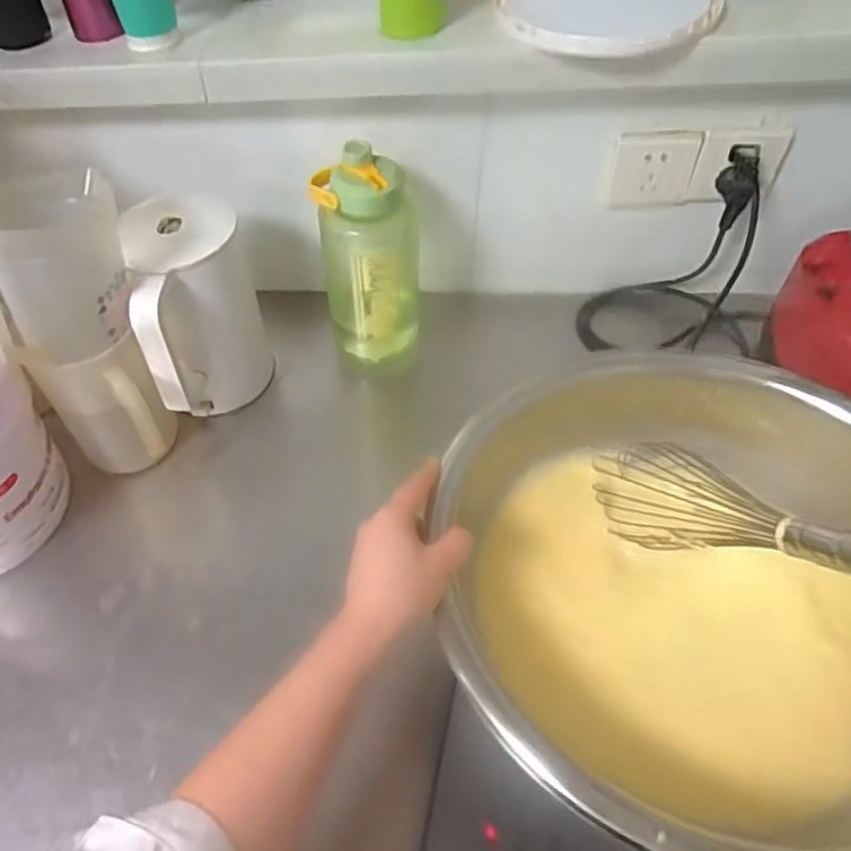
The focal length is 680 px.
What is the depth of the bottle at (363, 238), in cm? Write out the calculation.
Edges: (351, 140), (390, 361)
True size: about 26.6 cm
Size in the image = sqrt((390 - 351)^2 + (361 - 140)^2) = 224 px
Distance = focal length * true size / size in the image = 680 * 26.6 / 224 = 80.8 cm
